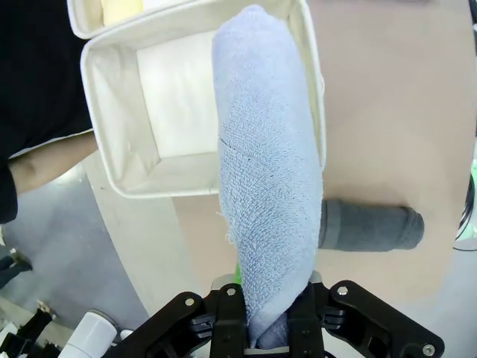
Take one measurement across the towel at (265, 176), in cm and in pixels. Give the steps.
Real size ≈ 5.1 cm
Edges: (219, 179), (321, 174)
Apparent size = √((321 - 219)² + (179 - 174)²) = 102 px
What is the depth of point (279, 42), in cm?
14.9
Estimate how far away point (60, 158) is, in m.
0.47
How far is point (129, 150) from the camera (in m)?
0.38
